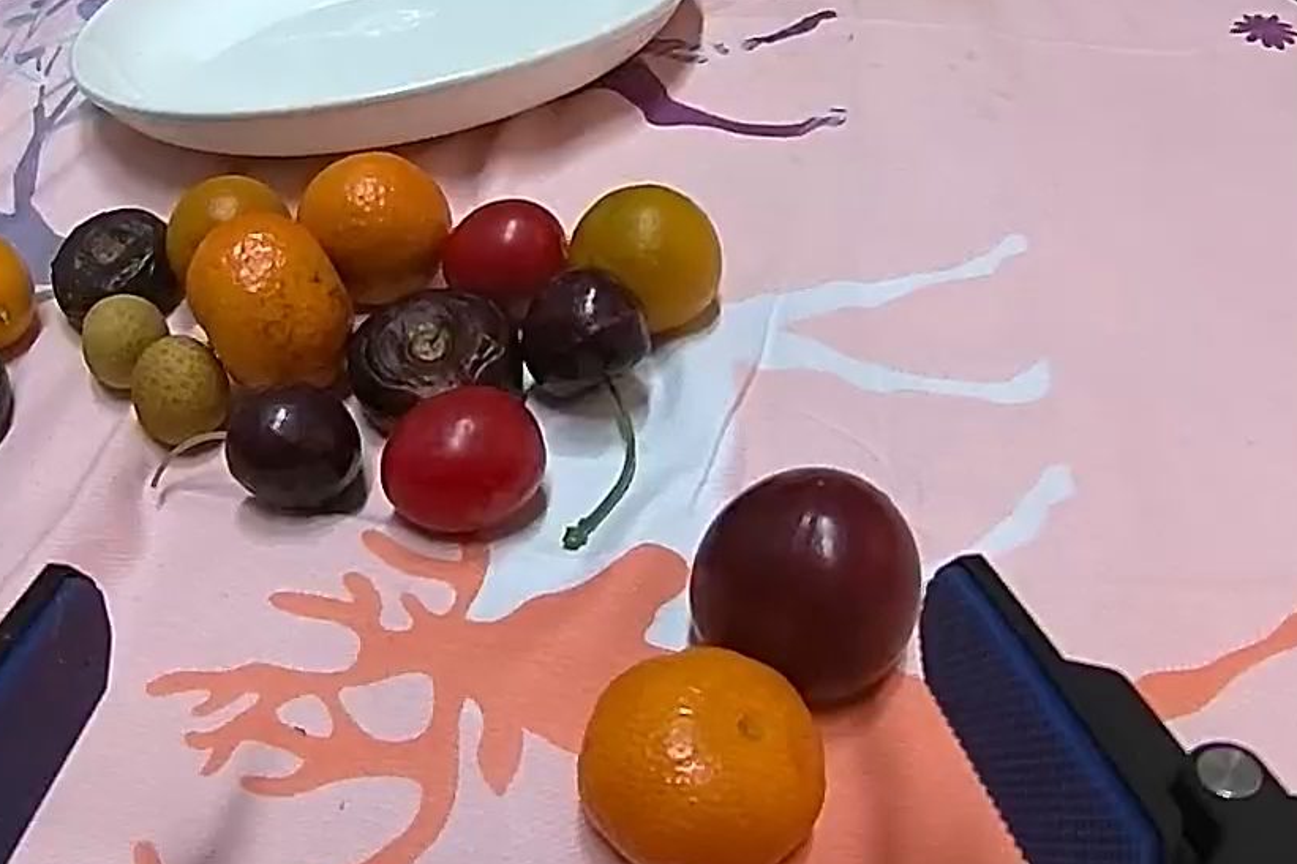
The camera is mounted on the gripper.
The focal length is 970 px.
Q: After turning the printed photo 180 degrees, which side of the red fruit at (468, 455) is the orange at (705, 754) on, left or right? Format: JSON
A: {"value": "left"}
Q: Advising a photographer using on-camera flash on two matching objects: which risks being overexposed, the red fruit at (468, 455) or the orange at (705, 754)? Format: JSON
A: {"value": "the orange"}
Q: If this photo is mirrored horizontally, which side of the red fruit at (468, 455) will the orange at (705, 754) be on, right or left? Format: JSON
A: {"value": "left"}
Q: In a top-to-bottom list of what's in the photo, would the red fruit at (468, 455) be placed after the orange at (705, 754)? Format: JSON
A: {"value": "no"}
